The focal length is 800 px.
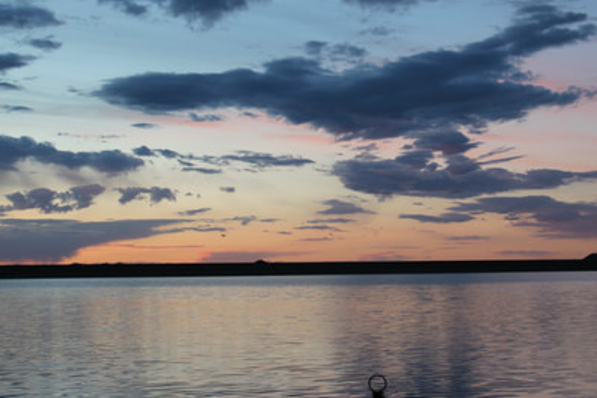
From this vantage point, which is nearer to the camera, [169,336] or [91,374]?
[91,374]

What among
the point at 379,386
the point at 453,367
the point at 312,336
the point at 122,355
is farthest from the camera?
the point at 312,336

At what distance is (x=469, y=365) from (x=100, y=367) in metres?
17.6

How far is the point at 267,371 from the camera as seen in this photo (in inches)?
1402

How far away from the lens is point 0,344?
2063 inches

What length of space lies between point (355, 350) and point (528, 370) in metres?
11.7

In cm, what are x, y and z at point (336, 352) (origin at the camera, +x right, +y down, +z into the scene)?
(213, 845, 4409)

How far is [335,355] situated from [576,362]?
12.3 m

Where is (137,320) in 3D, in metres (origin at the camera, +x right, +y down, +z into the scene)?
(-15.12, 11.47, 76.16)

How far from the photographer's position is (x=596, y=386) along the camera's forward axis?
29963 mm

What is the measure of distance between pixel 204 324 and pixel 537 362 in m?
35.2

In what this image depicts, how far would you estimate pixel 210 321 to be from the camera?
7120cm

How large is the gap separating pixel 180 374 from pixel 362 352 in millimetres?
12509

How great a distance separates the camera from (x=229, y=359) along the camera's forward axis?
134 feet

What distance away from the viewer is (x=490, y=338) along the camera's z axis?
51809 mm

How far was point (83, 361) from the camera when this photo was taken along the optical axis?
4124 centimetres

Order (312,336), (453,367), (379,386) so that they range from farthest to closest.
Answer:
(312,336), (453,367), (379,386)

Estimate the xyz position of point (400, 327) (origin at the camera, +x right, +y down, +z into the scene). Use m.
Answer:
(7.86, 9.97, 61.60)

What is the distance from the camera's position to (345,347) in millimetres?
46403

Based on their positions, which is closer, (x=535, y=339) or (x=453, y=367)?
(x=453, y=367)

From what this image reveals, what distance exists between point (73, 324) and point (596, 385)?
52.1 metres

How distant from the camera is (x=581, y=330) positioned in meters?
56.1

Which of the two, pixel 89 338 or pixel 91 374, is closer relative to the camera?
pixel 91 374
